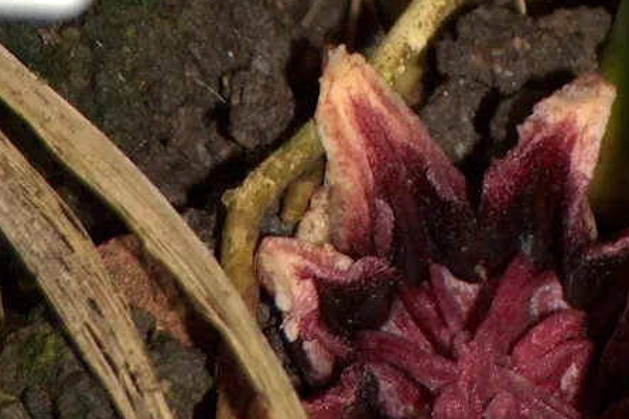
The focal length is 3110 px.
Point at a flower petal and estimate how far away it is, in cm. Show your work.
Pixel: (389, 177)
Endpoints: (327, 58), (462, 276)
Span in the image = √((462 − 327)² + (276 − 58)²) = 256 px
Actual span ≈ 1.4 cm
Depth = focal length × actual span / span in the image = 3110 × 1.4 / 256 = 17.0 cm
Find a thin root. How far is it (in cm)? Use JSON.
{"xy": [386, 65], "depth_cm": 17.4}
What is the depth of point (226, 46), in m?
0.18
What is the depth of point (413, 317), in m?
0.17
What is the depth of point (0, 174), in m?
0.16
